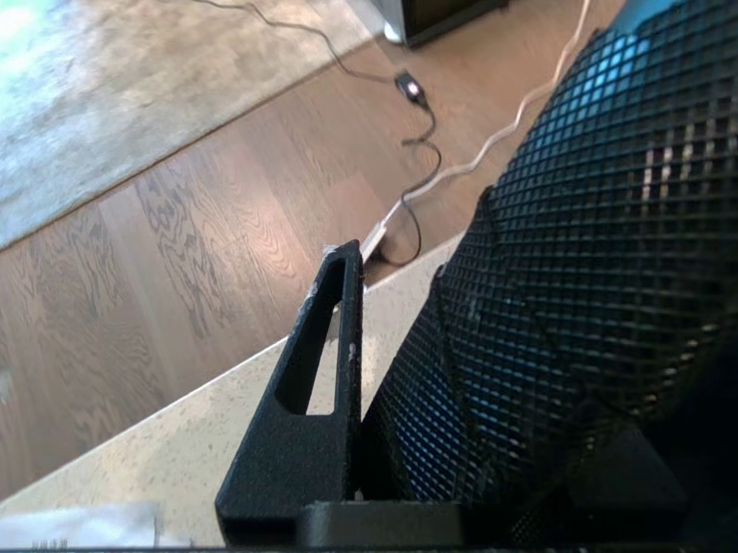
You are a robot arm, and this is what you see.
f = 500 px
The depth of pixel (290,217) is 1.52 m.
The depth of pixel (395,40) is 1.66 m.
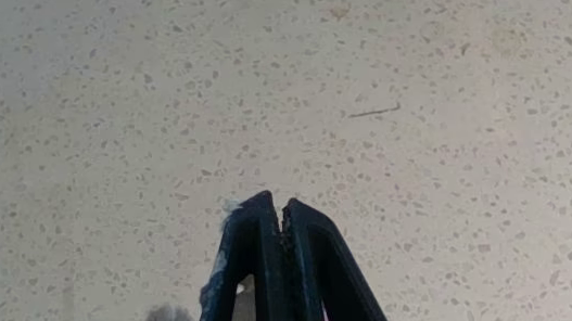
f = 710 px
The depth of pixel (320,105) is 0.37 m.
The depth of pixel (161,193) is 0.35 m.
